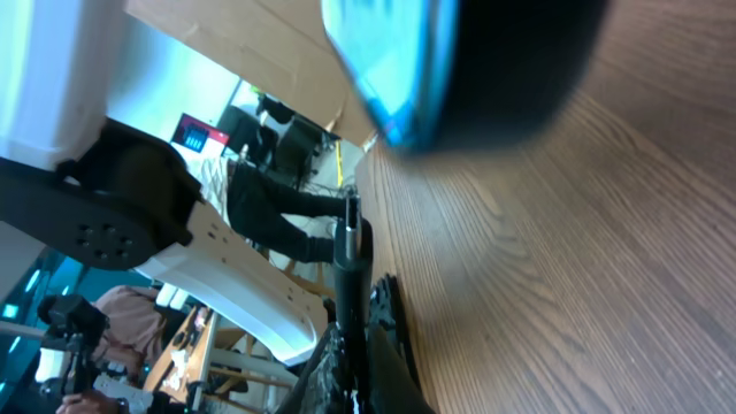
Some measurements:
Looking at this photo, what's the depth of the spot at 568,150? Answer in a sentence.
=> The spot at 568,150 appears at a camera distance of 42.3 cm.
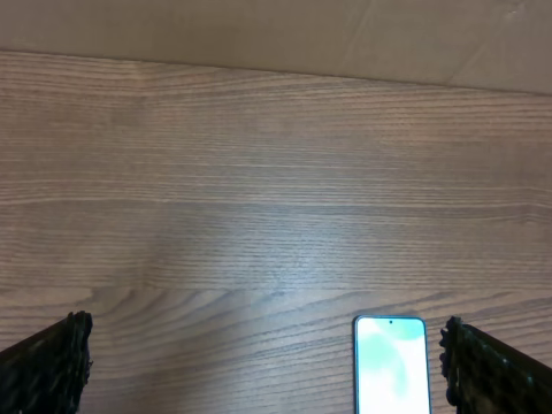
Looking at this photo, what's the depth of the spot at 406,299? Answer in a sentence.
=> The spot at 406,299 appears at a camera distance of 40.1 cm.
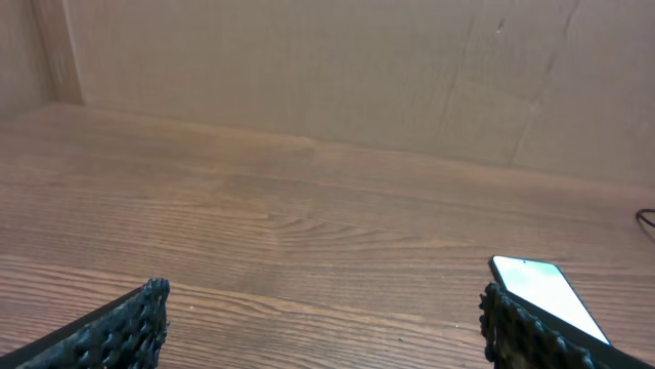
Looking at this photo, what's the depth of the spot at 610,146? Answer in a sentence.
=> The spot at 610,146 appears at a camera distance of 59.2 cm.
